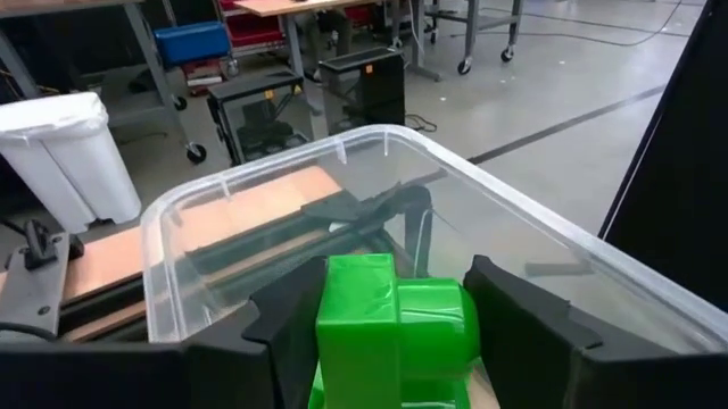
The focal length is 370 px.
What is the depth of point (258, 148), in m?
2.036
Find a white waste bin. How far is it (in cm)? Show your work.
Location: (59, 151)
Opposite edges: (41, 99), (87, 222)
Apparent span = sqrt((87 - 41)**2 + (222 - 99)**2) = 131 px
Actual span ~ 59.4 cm
Depth = focal length * actual span / apparent span = 370 * 59.4 / 131 = 167.8 cm
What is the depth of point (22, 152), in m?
1.537
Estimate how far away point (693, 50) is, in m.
0.964
